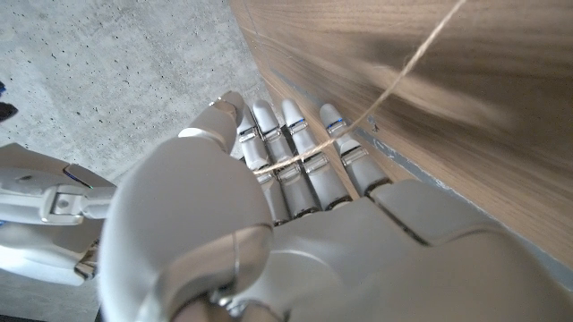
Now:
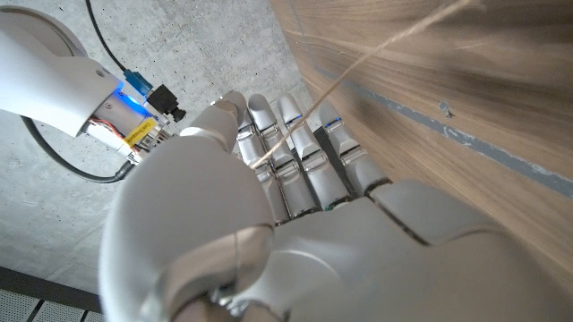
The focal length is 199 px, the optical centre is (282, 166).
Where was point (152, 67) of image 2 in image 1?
[85, 53]
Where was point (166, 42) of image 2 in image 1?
[103, 26]
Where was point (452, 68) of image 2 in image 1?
[374, 85]
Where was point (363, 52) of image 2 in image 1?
[306, 59]
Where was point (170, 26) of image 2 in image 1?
[107, 8]
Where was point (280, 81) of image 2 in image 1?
[239, 80]
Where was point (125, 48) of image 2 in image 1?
[46, 28]
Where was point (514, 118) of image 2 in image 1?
[421, 137]
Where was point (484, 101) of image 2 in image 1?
[399, 119]
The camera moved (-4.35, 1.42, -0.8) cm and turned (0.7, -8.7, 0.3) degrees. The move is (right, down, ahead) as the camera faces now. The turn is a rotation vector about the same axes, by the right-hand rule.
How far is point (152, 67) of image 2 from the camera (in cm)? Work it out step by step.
Same point in image 1: (85, 53)
Lens distortion: small, but non-square pixels can throw off triangulation
Depth by eye ≈ 67.4 cm
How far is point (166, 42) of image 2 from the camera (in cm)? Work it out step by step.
Same point in image 1: (103, 26)
Lens distortion: small, but non-square pixels can throw off triangulation
Depth by eye ≈ 65.1 cm
